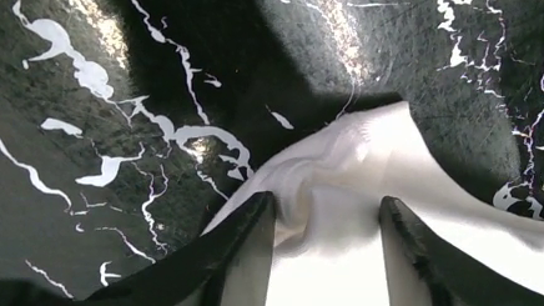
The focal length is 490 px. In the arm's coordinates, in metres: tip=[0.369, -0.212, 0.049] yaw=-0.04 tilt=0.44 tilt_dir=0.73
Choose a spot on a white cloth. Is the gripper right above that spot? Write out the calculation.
White cloth: pixel (358, 162)
Where the gripper would land: (321, 193)
Error right in the image ≈ 0.018 m
Error up in the image ≈ -0.001 m
Image right, in the arm's axes = (cos(yaw), sin(yaw)) = (cos(-0.04), sin(-0.04)) = (0.999, -0.040)
Image up, in the arm's axes = (-sin(yaw), cos(yaw)) = (0.040, 0.999)
Move = error right * image right + error up * image up = 0.018 * (0.999, -0.040) + (-0.001) * (0.040, 0.999) = (0.018, -0.002) m
Goal = tip + move = (0.369, -0.212) + (0.018, -0.002) = (0.387, -0.214) m
Distance to move = sqrt(0.018^2 + (-0.002)^2) = 0.018 m
Lined up (within 0.02 m)? 0.018 < 0.02, so yes
